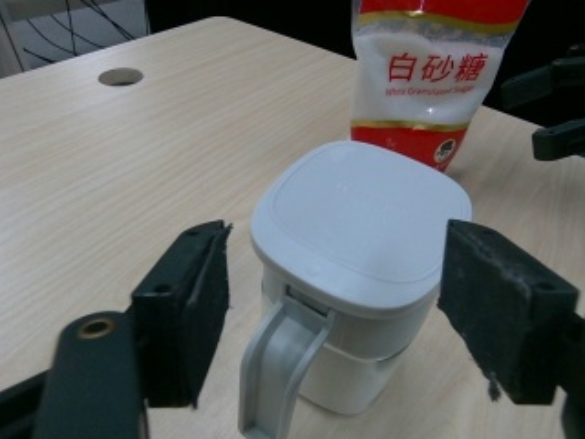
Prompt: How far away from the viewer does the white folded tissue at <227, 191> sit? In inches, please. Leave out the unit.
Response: can't see any white folded tissue

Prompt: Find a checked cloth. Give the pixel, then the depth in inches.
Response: no checked cloth in view

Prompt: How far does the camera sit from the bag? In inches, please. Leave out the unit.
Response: 11.2

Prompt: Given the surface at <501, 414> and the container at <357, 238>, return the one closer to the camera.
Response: container at <357, 238>

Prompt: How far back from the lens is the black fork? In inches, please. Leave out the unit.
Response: not in the image

